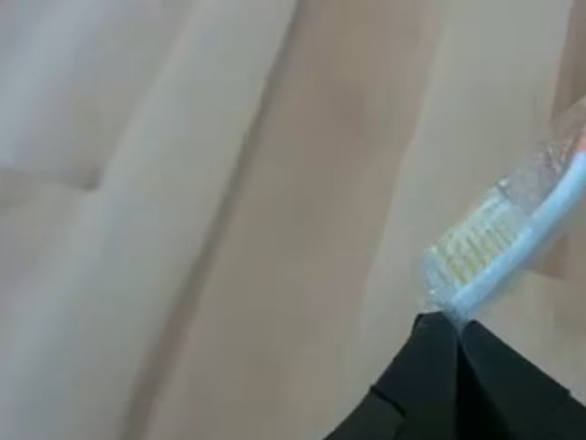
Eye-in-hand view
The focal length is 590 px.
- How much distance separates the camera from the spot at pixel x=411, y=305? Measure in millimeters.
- 165 mm.
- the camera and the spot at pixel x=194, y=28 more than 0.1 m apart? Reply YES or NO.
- YES.
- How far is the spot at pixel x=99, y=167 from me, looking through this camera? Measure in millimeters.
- 195 mm.
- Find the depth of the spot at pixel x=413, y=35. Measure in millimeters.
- 208 mm.
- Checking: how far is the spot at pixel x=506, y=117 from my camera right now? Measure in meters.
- 0.189 m.
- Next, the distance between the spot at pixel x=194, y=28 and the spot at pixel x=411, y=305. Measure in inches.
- 4.9 in.
